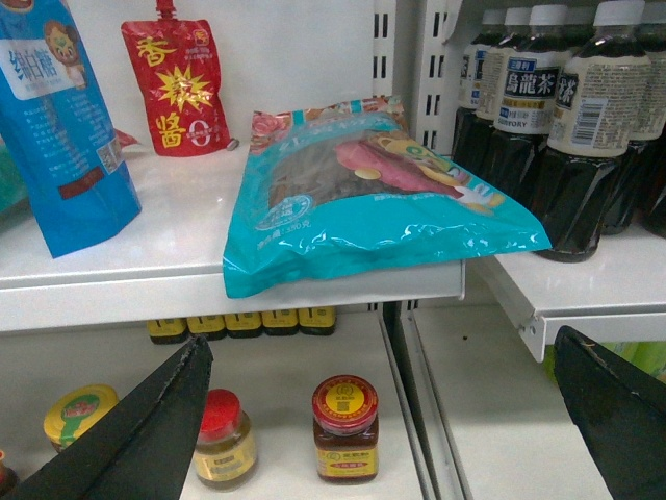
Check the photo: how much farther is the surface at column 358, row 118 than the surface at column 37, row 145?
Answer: About 192 mm further away.
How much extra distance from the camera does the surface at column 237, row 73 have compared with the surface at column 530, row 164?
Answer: Estimated 116 mm.
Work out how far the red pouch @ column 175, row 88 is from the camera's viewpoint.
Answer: It's about 495 mm away.
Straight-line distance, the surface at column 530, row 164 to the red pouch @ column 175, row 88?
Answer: The distance is about 408 mm.
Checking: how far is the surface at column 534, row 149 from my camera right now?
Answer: The camera is 414 mm from the surface at column 534, row 149.
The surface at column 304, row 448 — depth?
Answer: Around 516 mm.
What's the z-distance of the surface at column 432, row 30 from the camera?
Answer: About 543 mm.
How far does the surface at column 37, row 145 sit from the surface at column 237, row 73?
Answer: Around 325 mm.
